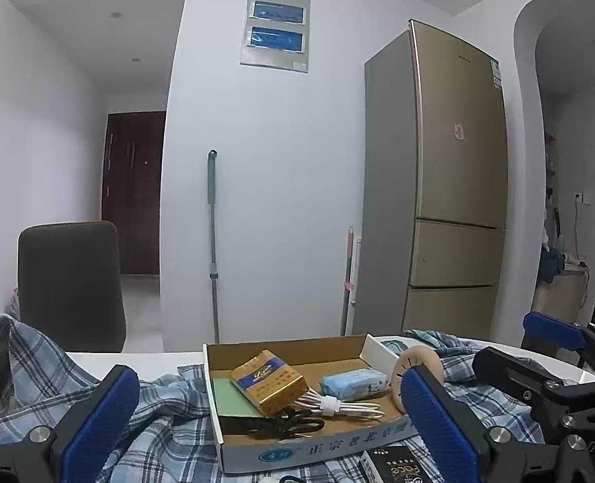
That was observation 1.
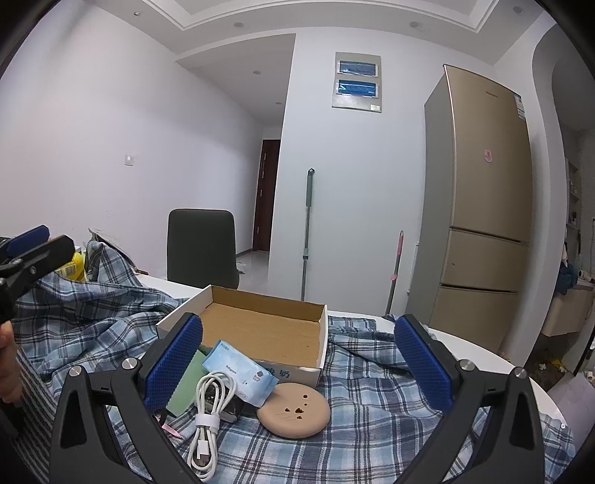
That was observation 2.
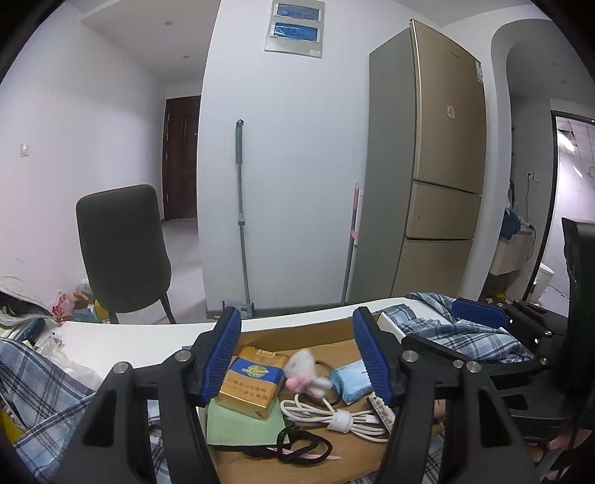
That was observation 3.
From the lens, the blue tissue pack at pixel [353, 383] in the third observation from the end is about 34cm away.
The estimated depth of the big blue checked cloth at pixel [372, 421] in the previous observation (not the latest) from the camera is 19cm.
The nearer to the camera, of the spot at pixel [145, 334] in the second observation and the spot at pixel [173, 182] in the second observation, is the spot at pixel [145, 334] in the second observation.
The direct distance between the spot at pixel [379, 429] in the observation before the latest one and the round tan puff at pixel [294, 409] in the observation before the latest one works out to 10cm.
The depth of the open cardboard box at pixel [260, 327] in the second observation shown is 39cm.
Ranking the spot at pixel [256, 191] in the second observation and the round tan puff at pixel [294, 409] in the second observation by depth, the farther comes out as the spot at pixel [256, 191] in the second observation.
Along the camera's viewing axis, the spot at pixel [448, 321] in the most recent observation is 35cm out.
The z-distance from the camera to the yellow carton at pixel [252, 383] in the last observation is 19cm.
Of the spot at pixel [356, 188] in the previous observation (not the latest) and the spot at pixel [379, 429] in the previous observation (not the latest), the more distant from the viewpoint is the spot at pixel [356, 188] in the previous observation (not the latest).
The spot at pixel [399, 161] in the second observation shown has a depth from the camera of 126cm.
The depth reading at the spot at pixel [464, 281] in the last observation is 125cm.
